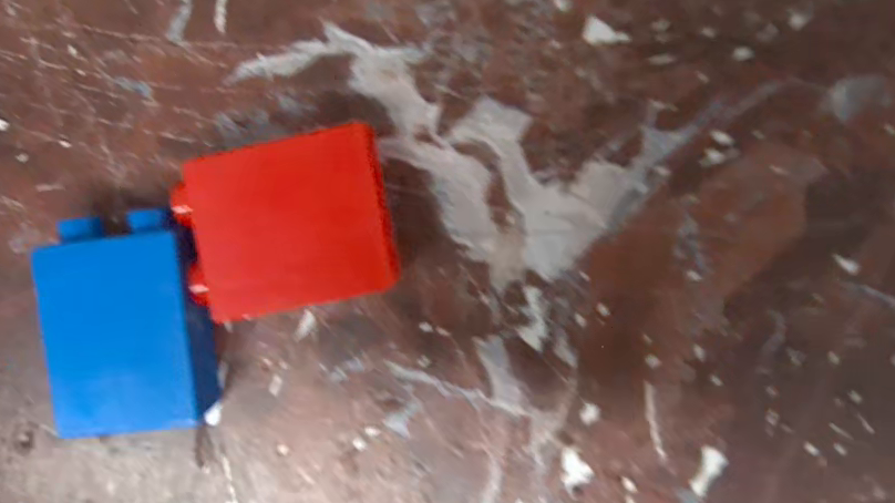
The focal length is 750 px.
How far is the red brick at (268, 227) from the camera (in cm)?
15.2
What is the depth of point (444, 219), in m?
0.163
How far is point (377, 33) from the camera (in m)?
0.161
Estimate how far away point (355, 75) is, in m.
0.162
